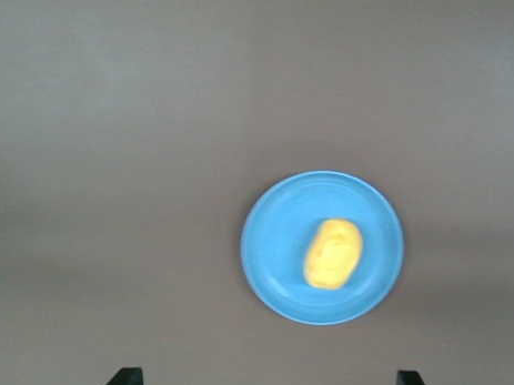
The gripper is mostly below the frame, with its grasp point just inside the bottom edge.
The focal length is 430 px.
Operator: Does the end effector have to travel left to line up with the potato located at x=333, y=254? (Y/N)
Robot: N
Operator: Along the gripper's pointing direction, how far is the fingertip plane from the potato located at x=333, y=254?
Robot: Estimated 342 millimetres.
